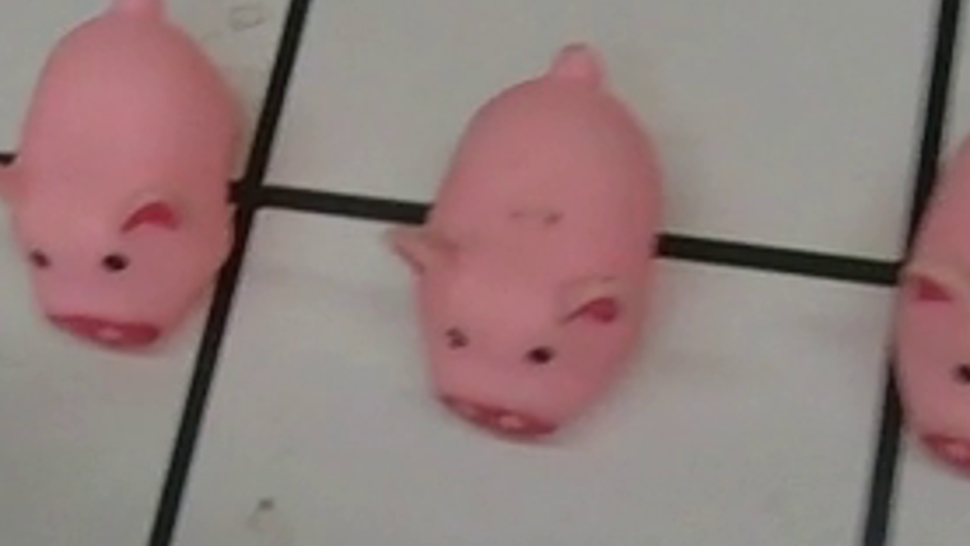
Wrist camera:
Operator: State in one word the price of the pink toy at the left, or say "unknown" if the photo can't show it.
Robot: Unknown
Operator: need width of the pigs at [541, 239]
(in m)
Robot: 0.04 m
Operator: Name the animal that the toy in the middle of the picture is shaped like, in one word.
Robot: Pig
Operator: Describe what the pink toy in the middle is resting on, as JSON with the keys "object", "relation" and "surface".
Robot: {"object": "pink toy in the middle", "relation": "on", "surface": "white tiles with black lines between them"}
